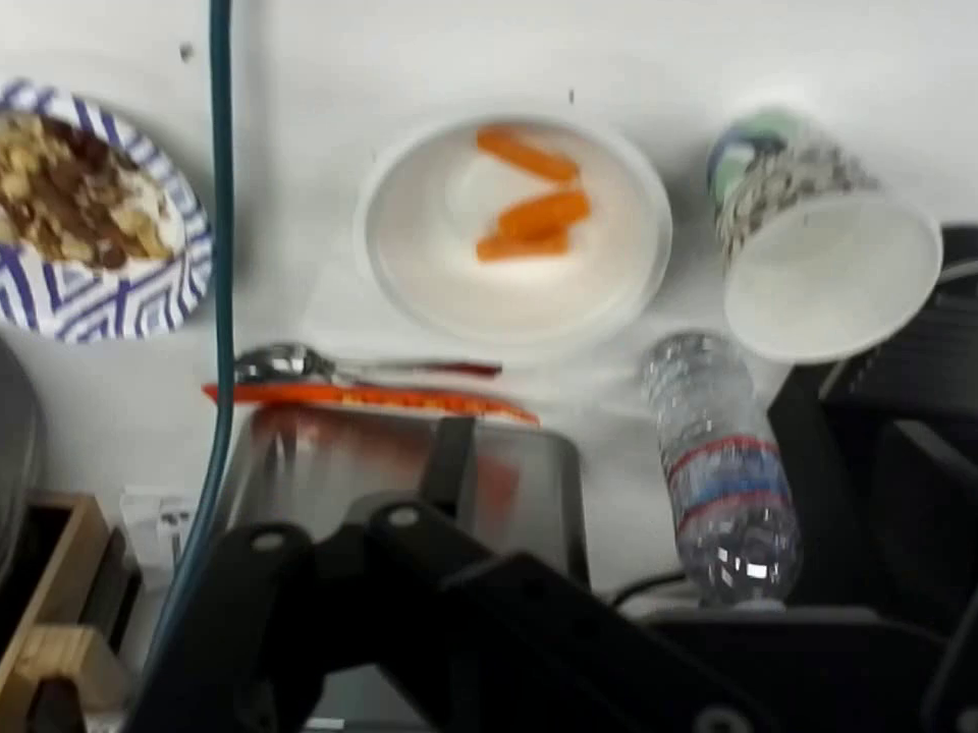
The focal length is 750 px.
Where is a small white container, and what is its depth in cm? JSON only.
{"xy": [529, 308], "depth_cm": 42.5}
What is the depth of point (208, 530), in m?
0.424
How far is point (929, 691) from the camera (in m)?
0.074
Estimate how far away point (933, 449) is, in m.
0.140
